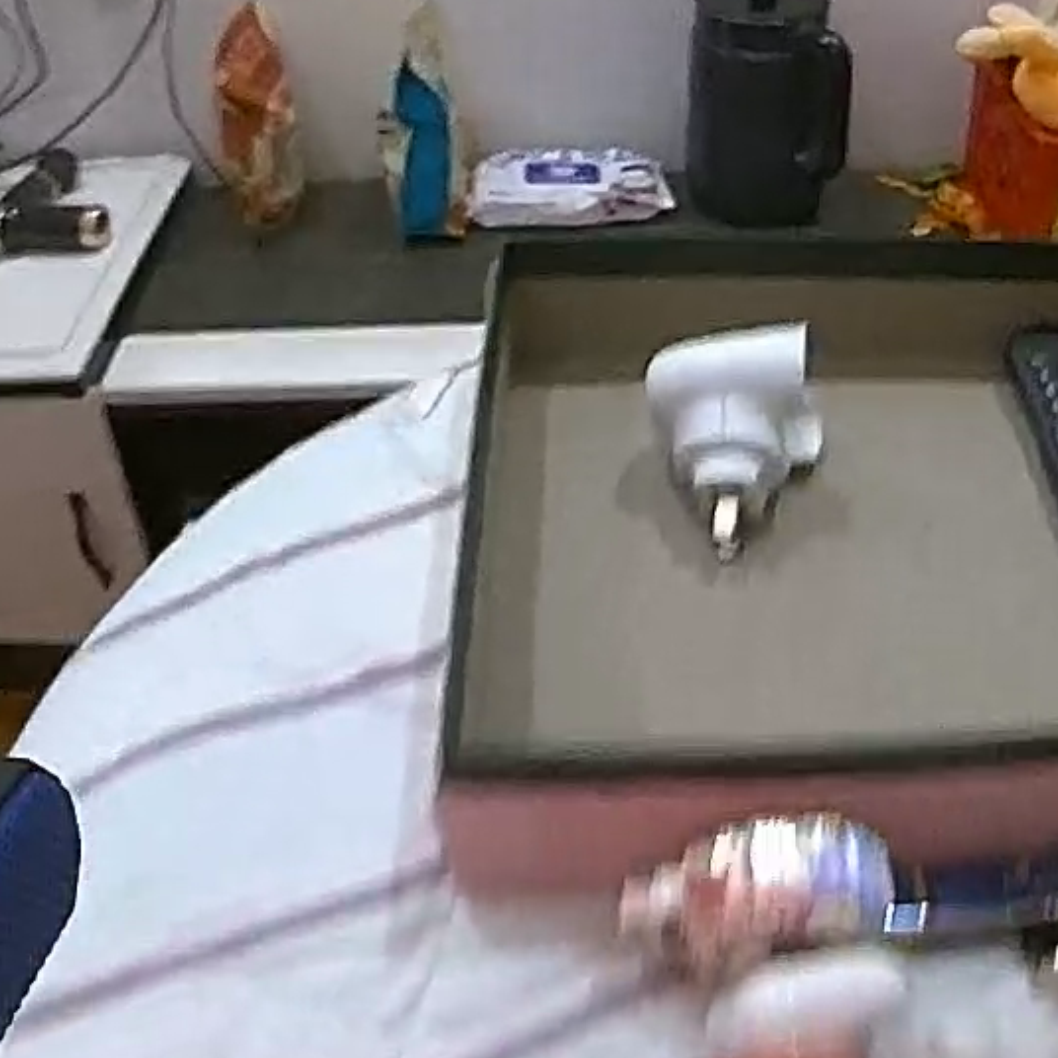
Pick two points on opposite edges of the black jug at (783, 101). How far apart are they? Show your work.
Actual size ≈ 15.1 cm
Endpoints: (690, 98), (850, 104)
Size in pixels = √((850 − 690)² + (104 − 98)²) = 160 px
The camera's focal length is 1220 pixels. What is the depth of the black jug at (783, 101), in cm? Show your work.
Depth = focal length × actual size / size in pixels = 1220 × 15.1 / 160 = 115.1 cm
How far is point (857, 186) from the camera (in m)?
1.253
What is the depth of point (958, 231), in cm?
117.6
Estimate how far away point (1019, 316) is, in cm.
46.2
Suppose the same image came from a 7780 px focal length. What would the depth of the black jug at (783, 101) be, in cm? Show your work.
Depth = focal length × actual size / size in pixels = 7780 × 15.1 / 160 = 734.2 cm
